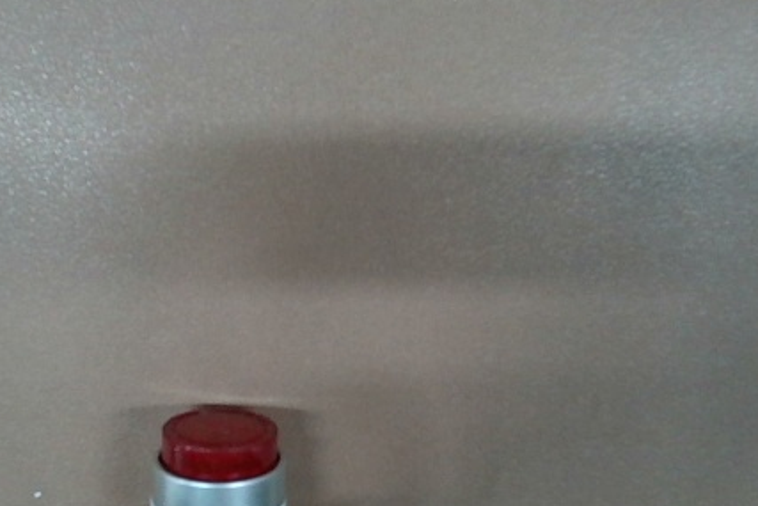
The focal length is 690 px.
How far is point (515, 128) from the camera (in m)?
0.141
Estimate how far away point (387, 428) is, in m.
0.155
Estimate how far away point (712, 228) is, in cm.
14.7
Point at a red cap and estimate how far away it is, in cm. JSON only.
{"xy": [215, 442], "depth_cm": 13.2}
